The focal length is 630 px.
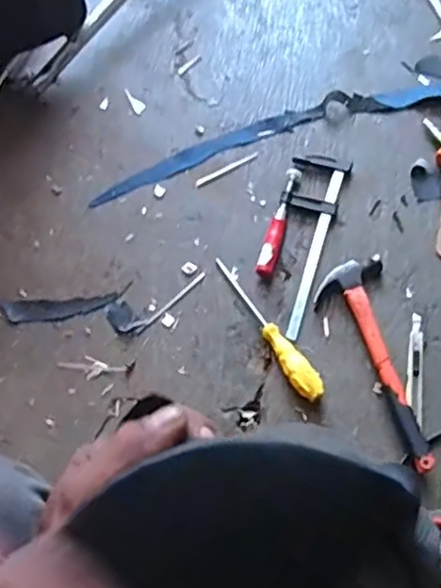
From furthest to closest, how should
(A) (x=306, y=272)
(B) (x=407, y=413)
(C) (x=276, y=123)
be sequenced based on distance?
(C) (x=276, y=123) > (A) (x=306, y=272) > (B) (x=407, y=413)

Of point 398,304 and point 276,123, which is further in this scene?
point 276,123

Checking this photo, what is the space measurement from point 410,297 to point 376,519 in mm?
462

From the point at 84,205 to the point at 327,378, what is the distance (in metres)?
0.41

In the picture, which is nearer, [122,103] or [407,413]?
[407,413]

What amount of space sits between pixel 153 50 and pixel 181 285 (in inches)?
15.30

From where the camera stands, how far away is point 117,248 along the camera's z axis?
2.769ft

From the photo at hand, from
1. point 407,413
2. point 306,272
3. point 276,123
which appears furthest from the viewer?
point 276,123

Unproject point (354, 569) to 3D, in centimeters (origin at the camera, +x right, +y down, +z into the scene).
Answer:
(7.6, 15.5, 34.3)

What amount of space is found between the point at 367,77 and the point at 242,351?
0.44 meters

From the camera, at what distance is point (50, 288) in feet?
2.75

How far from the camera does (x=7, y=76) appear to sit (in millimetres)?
954

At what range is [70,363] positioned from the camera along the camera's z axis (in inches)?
31.22

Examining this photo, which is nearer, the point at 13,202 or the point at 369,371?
the point at 369,371

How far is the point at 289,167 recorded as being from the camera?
33.36 inches

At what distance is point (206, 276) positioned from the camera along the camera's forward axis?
2.647ft

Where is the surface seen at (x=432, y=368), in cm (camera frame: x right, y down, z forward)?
(25.3, 9.0, 72.6)

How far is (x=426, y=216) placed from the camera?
0.80 meters

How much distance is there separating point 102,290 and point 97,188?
16.2 cm

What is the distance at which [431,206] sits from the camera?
0.80 m

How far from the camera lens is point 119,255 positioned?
0.84m

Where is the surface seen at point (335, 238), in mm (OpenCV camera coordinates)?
(150, -71, 803)

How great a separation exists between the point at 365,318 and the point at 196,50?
1.626ft
